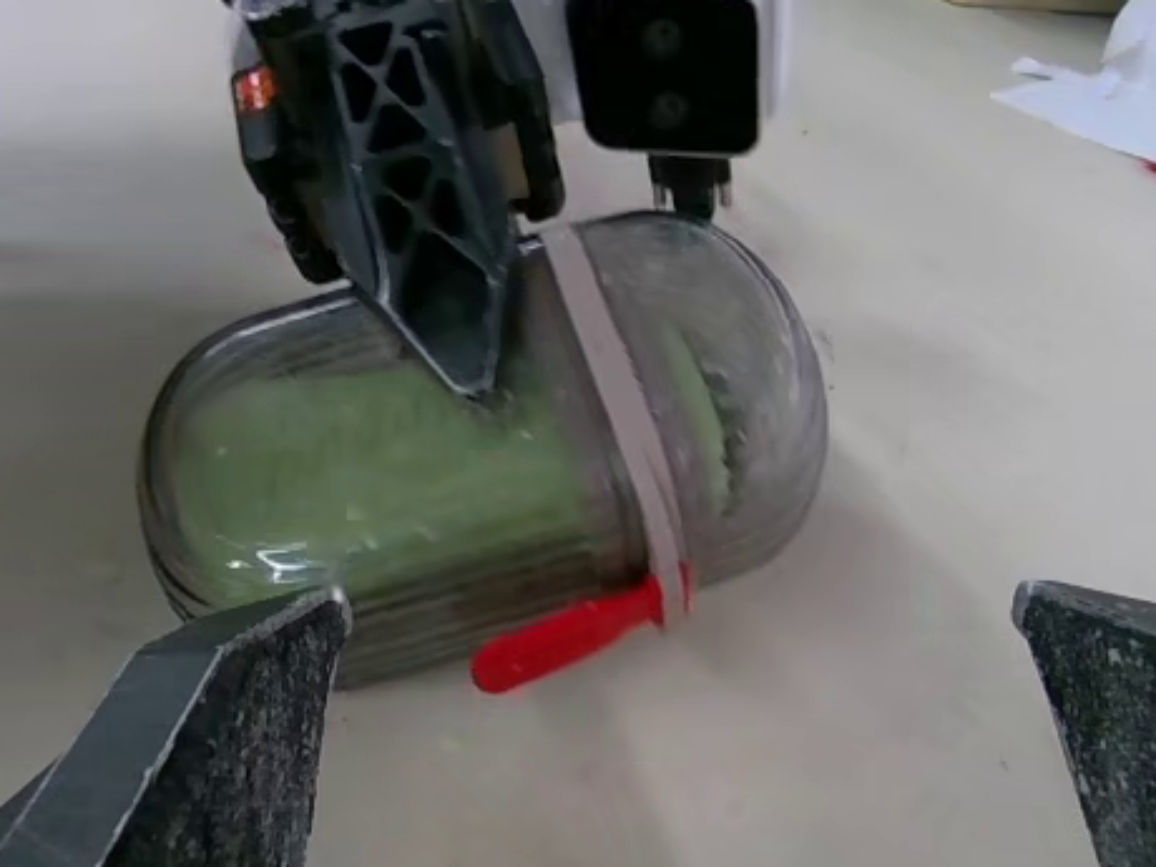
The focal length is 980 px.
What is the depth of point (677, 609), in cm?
16.0
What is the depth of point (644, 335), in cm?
15.9
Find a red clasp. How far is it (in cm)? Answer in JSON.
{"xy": [566, 639], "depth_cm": 15.6}
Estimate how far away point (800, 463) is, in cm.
16.8
